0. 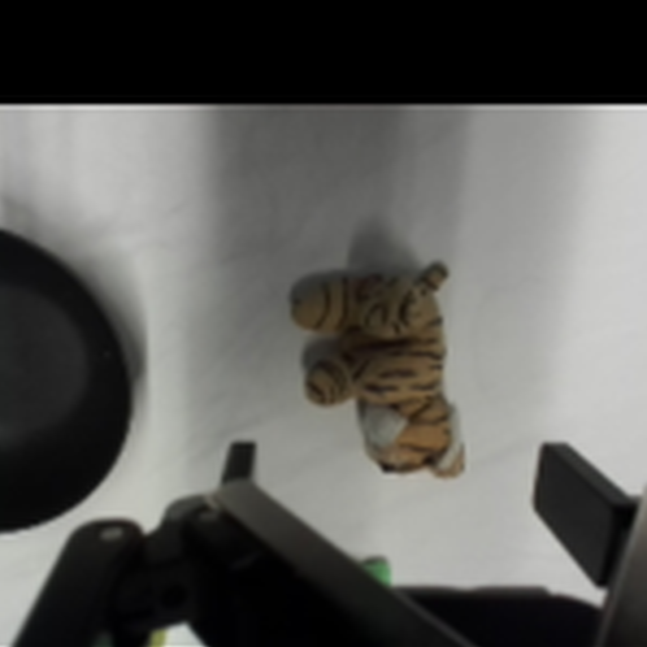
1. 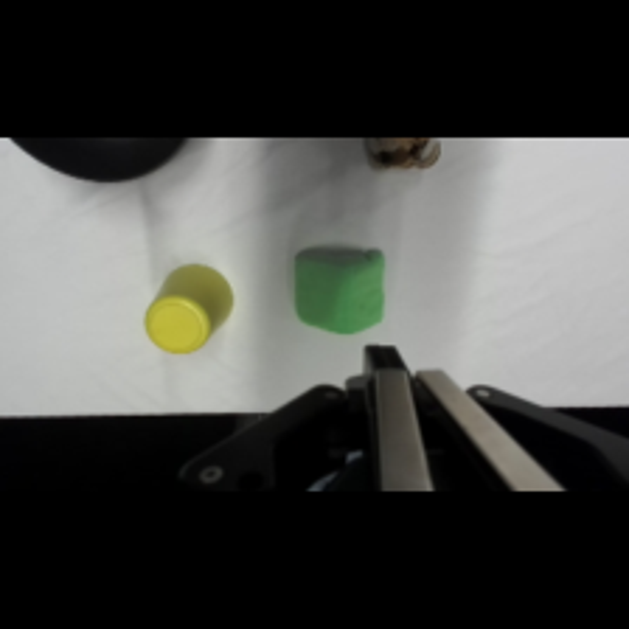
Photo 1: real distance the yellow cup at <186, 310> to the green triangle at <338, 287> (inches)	5.9
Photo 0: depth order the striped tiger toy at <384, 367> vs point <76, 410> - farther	point <76, 410>
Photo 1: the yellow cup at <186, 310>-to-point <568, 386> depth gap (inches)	6.3
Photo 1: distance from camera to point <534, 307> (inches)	16.5
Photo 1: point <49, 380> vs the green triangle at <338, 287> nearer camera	green triangle at <338, 287>
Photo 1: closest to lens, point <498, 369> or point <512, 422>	point <512, 422>
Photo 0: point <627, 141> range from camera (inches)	14.0
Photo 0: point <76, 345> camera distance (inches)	12.9
